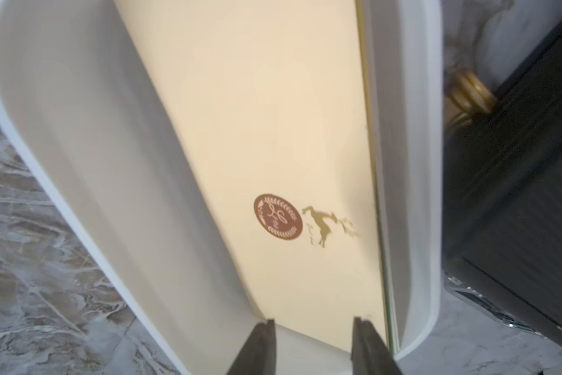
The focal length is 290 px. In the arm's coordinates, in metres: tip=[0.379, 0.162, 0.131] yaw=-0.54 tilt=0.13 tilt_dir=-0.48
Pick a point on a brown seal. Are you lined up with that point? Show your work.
Brown seal: pixel (278, 217)
Spot straight below the gripper: (301, 218)
Gap right in the image: about -0.011 m
Gap up in the image: about -0.004 m
Image right, in the arm's axes = (cos(yaw), sin(yaw)) = (cos(-0.54), sin(-0.54)) = (0.858, -0.514)
Image up, in the arm's axes = (-sin(yaw), cos(yaw)) = (0.514, 0.858)
Move = gap right * image right + gap up * image up = -0.011 * (0.858, -0.514) + (-0.004) * (0.514, 0.858) = (-0.011, 0.002) m
Target = tip + move = (0.379, 0.162) + (-0.011, 0.002) = (0.368, 0.164) m
Distance to move = sqrt((-0.011)^2 + 0.002^2) = 0.011 m
Lined up (within 0.02 m)? 0.011 < 0.02, so yes
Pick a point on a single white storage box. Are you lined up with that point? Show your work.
Single white storage box: pixel (50, 112)
Spot straight below the gripper: (301, 218)
Gap right in the image: about -0.099 m
Gap up in the image: about 0.055 m
Image right, in the arm's axes = (cos(yaw), sin(yaw)) = (cos(-0.54), sin(-0.54)) = (0.858, -0.514)
Image up, in the arm's axes = (-sin(yaw), cos(yaw)) = (0.514, 0.858)
Move = gap right * image right + gap up * image up = -0.099 * (0.858, -0.514) + 0.055 * (0.514, 0.858) = (-0.057, 0.098) m
Target = tip + move = (0.379, 0.162) + (-0.057, 0.098) = (0.322, 0.260) m
Distance to move = sqrt((-0.057)^2 + 0.098^2) = 0.113 m
Lined up (within 0.02 m)? 0.113 >= 0.02, so no
